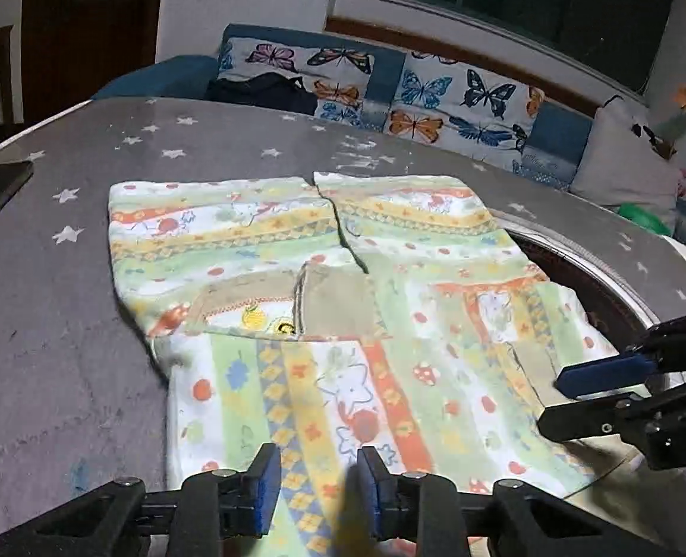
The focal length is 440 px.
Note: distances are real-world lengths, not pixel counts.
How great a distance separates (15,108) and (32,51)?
0.365 metres

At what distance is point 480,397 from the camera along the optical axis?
0.200 m

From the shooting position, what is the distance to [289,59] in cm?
164.1

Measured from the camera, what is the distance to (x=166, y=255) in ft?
0.863

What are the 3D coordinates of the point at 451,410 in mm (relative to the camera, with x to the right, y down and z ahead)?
(49, 58, 187)

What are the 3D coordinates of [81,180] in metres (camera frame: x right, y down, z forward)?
(-0.236, -0.100, 0.350)

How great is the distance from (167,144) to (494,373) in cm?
40.4

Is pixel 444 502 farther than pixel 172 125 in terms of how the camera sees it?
No

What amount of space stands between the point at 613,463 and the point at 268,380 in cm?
18.8

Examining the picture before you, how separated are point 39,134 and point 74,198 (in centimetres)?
23.2

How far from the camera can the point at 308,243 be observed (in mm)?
304

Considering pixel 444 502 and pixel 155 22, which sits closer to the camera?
pixel 444 502

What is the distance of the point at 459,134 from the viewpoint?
170.0cm

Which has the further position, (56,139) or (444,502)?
(56,139)

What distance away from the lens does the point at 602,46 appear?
2191 mm

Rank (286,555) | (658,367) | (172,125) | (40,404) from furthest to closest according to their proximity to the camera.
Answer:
(172,125) → (658,367) → (40,404) → (286,555)

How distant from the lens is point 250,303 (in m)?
0.225

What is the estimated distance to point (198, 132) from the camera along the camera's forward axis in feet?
1.604

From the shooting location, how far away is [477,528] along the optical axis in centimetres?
8.8

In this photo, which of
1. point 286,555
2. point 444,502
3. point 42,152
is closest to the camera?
point 444,502

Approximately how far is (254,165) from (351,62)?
4.804ft

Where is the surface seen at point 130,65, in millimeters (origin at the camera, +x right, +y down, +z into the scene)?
(-1066, -1156, 1922)

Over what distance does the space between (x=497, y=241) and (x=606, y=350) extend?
143 mm
